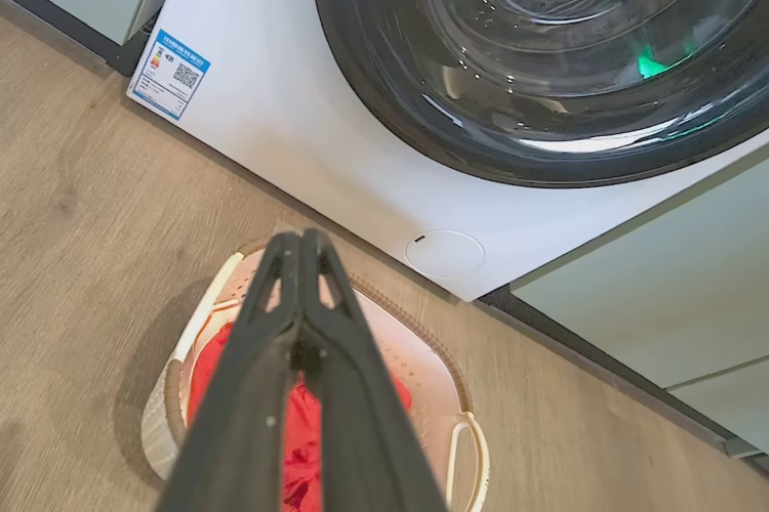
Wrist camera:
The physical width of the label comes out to 6.8 cm.
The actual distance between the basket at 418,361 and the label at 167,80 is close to 44.2 cm.
